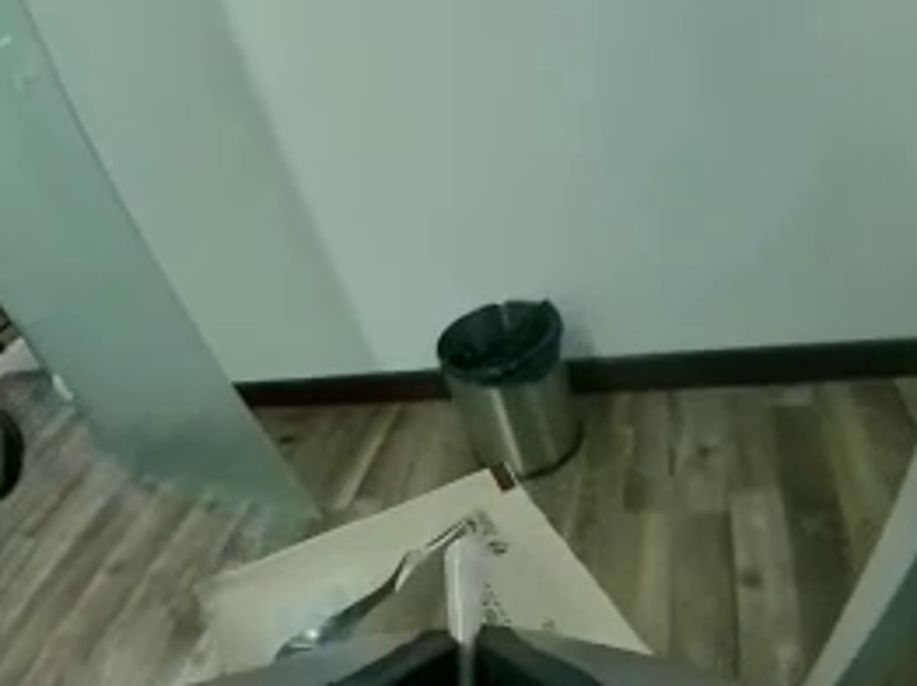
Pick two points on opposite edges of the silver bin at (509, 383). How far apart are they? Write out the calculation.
Physical span ≈ 22.0 cm
Opposite edges: (454, 401), (568, 383)
Span in pixels = √((568 − 454)² + (401 − 383)²) = 115 px
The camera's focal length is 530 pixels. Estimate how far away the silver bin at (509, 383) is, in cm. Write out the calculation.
Depth = focal length × physical span / span in pixels = 530 × 22.0 / 115 = 101.4 cm
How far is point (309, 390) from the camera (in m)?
1.473
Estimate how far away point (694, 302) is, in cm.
102.9
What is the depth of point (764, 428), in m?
1.002
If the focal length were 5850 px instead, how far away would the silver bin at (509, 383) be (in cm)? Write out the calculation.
Depth = focal length × physical span / span in pixels = 5850 × 22.0 / 115 = 1119.1 cm
